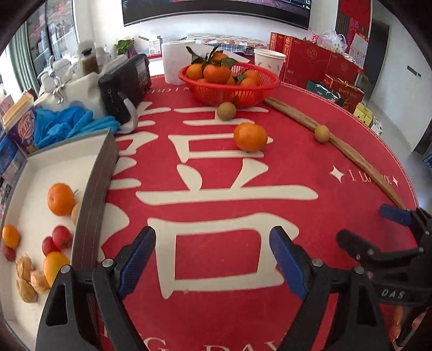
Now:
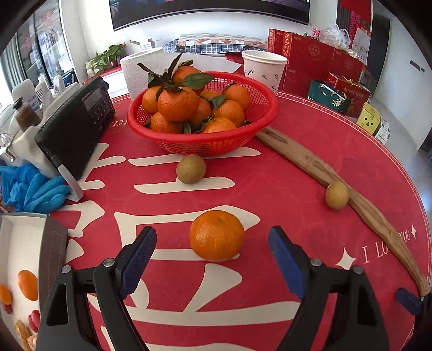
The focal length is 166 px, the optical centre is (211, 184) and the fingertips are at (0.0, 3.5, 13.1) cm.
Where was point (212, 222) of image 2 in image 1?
[250, 124]
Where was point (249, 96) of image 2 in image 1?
[259, 77]
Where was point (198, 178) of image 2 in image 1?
[231, 117]
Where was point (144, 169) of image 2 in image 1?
[188, 114]
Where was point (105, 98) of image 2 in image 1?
[147, 71]
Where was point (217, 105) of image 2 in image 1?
[240, 79]
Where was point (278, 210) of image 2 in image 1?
[285, 138]
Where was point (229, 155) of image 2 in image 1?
[249, 110]
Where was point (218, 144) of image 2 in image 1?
[245, 94]
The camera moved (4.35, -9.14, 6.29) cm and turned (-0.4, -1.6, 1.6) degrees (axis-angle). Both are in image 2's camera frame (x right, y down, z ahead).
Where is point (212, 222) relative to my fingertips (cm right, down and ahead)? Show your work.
Same point in image 1: (250, 124)
Lens distortion: small
With the camera's turn undone = (250, 124) rotated by (0.4, 1.6, -1.6) degrees = (253, 121)
Disparity in y = 121 - 222 = -101 px
Pixels from centre = 121 - 184 = -63 px
Depth = (focal length * move down - pixels from centre * move ahead) / disparity = (166 * (-9.14) - (-63) * 6.29) / (-101) = (-1517.24 - (-396.27)) / (-101) = -1120.97 / (-101) = 11.1 cm
Right of the camera = (x - centre x) * depth / focal length = (212 - 211) * 11.1 / 166 = 0.1 cm
Down from the camera = (y - centre y) * depth / focal length = (222 - 184) * 11.1 / 166 = 2.5 cm
Offset = (right, down, depth) - fingertips = (0.1, 2.5, 11.1) - (0.0, 3.5, 13.1) = (0.1, -1.0, -2.0) cm
Between the fingers? maybe
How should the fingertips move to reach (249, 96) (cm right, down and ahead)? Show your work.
Same point in image 1: (259, 77)
Lens distortion: too large to triangulate
Depth: about 18.9 cm
Right of the camera: about 4.9 cm
Down from the camera: about -11.4 cm
Offset = (right, down, depth) - fingertips = (4.9, -11.4, 18.9) - (0.0, 3.5, 13.1) = (4.9, -14.9, 5.8) cm
Between the fingers? no
